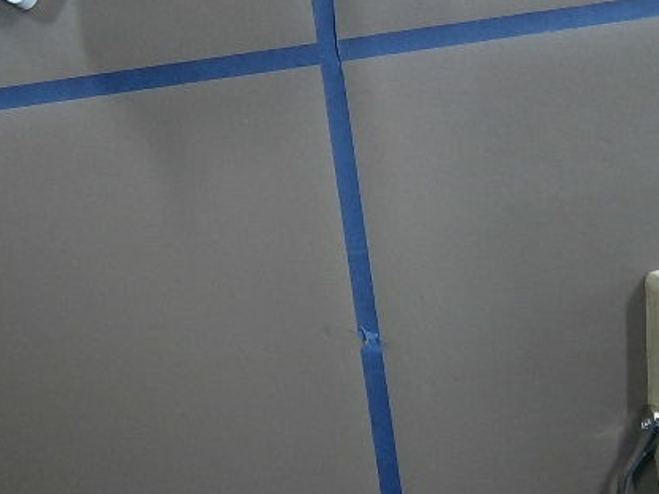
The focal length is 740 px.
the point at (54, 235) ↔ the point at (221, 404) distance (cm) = 10.9
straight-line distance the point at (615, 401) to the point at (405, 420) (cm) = 9.9
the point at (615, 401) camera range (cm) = 36.3
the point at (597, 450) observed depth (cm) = 36.4
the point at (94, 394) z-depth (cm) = 33.9
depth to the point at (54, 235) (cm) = 32.9
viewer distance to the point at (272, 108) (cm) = 33.3
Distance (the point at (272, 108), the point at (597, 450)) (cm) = 22.1
